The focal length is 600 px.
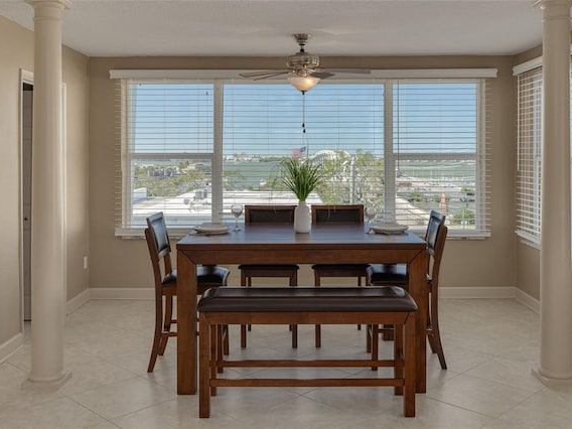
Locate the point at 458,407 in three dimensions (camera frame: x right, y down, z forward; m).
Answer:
(0.94, 1.05, 3.28)

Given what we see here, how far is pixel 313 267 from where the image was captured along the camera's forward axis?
4.56 m

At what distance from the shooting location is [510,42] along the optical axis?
17.1ft

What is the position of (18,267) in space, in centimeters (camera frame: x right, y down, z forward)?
(-194, 38, 444)

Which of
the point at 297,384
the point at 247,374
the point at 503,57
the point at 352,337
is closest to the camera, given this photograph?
the point at 297,384

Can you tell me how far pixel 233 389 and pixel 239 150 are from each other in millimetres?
2943

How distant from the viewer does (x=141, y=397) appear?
3467 mm

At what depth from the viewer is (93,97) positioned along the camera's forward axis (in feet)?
19.5

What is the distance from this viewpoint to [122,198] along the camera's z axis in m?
6.01

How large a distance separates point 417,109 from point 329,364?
3.42 metres

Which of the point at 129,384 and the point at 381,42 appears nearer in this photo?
the point at 129,384

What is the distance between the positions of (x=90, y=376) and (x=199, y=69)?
319cm

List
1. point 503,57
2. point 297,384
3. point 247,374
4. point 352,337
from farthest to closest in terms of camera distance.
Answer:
point 503,57 → point 352,337 → point 247,374 → point 297,384

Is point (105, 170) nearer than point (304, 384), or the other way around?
point (304, 384)

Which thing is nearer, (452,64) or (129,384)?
(129,384)

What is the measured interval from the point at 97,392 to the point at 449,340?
8.31ft

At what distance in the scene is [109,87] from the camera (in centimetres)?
593

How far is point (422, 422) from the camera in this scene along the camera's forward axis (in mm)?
3082

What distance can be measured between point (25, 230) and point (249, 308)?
2.98 meters

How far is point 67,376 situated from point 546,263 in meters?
2.98

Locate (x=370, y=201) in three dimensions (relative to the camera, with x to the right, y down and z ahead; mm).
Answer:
(840, -126, 6017)

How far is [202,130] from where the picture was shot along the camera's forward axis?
5.98 meters

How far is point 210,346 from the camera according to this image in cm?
330
